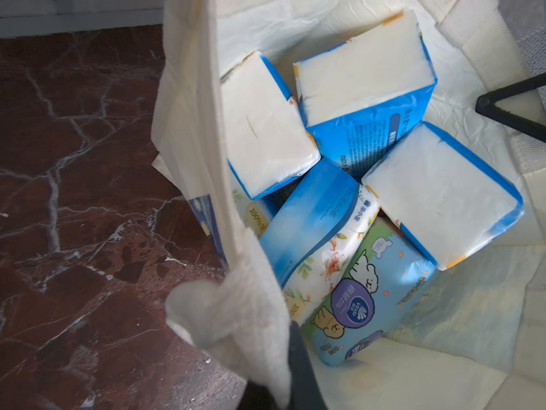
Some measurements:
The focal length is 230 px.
Report the depth difference of the spot at (20,183) with respect to the spot at (265,91). Report lengths in cm. Number only.
8.6
How much distance separates the camera from the spot at (119,270)? Report lengths in cm. Number only.
28.3
From where the camera stands, is the spot at (58,317) or the spot at (335,182) closer?
spot at (335,182)
Give the depth of the spot at (288,279) relative to the camera. Report lengths in cm. Number only.
18.0
